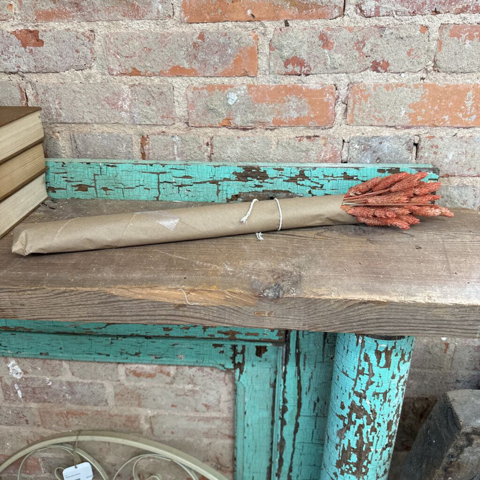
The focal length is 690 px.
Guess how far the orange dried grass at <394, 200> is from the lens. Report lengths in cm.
~83.1 centimeters.
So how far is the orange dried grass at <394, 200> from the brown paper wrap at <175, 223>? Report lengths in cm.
~26.7 centimeters.
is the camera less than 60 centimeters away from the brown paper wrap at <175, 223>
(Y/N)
N.
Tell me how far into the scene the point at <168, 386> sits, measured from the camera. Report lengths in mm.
~1040 millimeters.
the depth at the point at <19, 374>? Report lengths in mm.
~1055 millimeters.
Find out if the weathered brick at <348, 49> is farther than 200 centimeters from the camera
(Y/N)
N.
